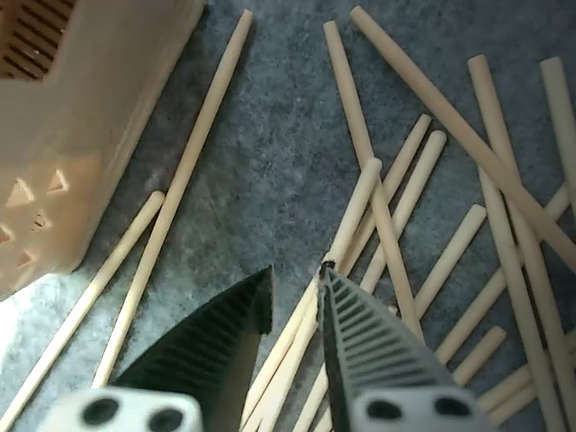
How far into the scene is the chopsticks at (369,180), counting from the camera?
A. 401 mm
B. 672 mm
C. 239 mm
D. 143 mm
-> D. 143 mm
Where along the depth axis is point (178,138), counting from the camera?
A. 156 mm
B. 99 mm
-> A. 156 mm
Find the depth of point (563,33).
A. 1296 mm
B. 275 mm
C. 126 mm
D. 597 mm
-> C. 126 mm
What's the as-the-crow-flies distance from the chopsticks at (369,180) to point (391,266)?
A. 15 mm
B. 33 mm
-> B. 33 mm
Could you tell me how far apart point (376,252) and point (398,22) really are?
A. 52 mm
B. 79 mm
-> B. 79 mm
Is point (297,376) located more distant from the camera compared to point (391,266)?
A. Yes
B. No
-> A. Yes
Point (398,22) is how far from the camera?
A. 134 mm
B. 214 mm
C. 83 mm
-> A. 134 mm
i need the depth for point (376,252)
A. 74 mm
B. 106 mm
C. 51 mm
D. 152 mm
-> D. 152 mm
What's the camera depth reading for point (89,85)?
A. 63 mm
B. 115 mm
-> B. 115 mm
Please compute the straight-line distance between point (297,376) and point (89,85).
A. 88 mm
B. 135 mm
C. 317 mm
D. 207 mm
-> B. 135 mm
